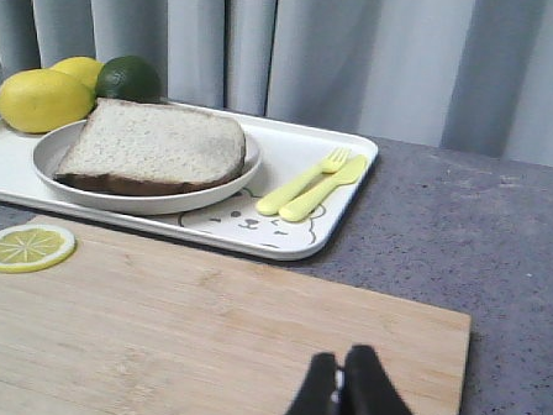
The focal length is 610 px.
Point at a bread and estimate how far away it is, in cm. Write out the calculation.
Pixel: (135, 150)
Endpoints: (75, 142), (244, 160)
Apparent size = √((244 − 75)² + (160 − 142)²) = 170 px
True size ≈ 13.8 cm
Depth = focal length × true size ÷ apparent size = 610 × 13.8 ÷ 170 = 49.5 cm
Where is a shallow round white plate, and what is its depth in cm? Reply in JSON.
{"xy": [49, 151], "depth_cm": 54.5}
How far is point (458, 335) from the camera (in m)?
0.376
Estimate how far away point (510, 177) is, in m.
0.646
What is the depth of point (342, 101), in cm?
77.2
